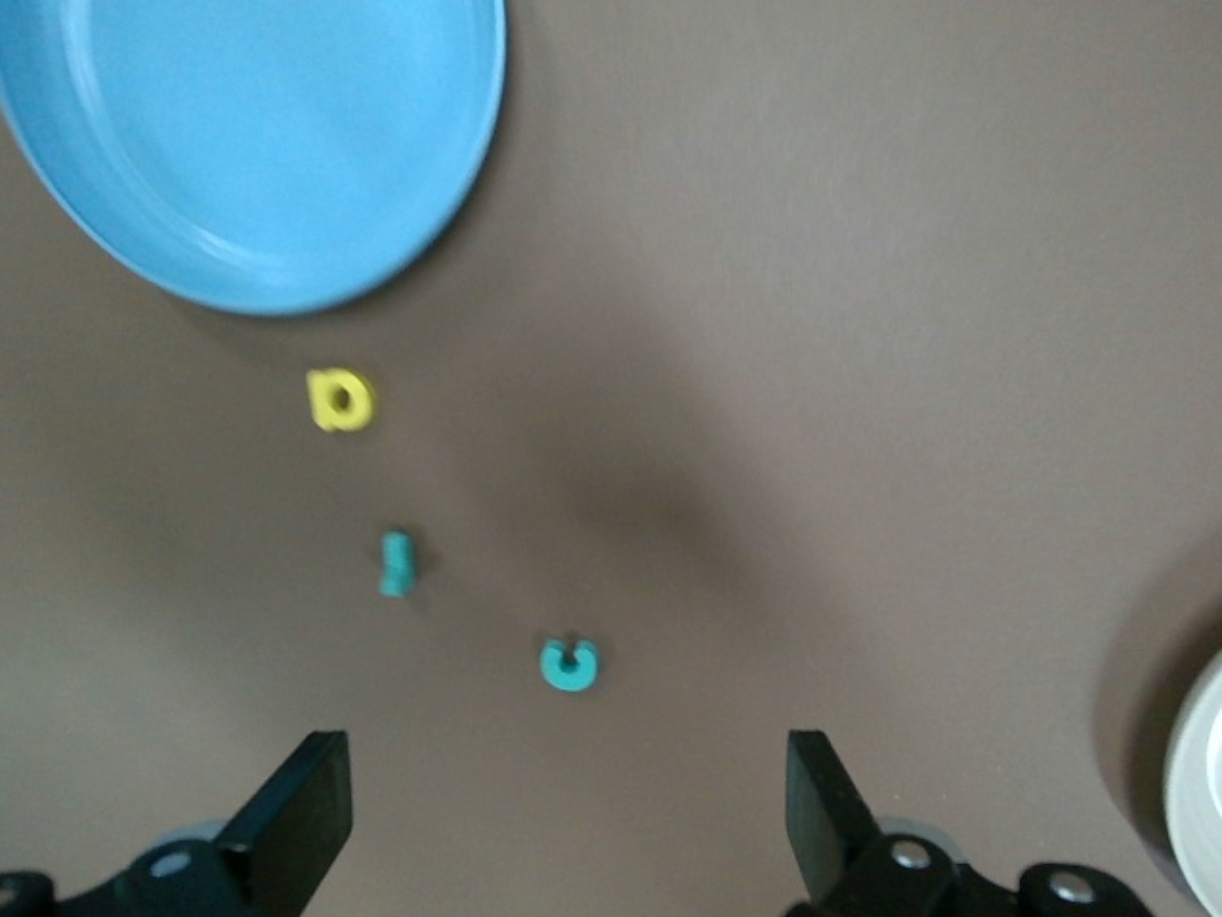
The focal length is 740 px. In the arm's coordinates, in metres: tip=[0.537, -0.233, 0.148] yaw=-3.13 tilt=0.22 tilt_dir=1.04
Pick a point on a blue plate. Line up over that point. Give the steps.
Blue plate: pixel (264, 153)
Where the gripper would land: (635, 510)
Offset right in the image ≈ -0.148 m
Offset up in the image ≈ 0.147 m
Image right, in the arm's axes = (cos(yaw), sin(yaw)) = (cos(-3.13), sin(-3.13)) = (-1.000, -0.012)
Image up, in the arm's axes = (-sin(yaw), cos(yaw)) = (0.012, -1.000)
Move = offset right * image right + offset up * image up = -0.148 * (-1.000, -0.012) + 0.147 * (0.012, -1.000) = (0.150, -0.145) m
Target = tip + move = (0.537, -0.233) + (0.150, -0.145) = (0.687, -0.378) m
Length of the move = sqrt(0.150^2 + (-0.145)^2) = 0.209 m
Lined up already (within 0.02 m)? 0.209 >= 0.02, so no
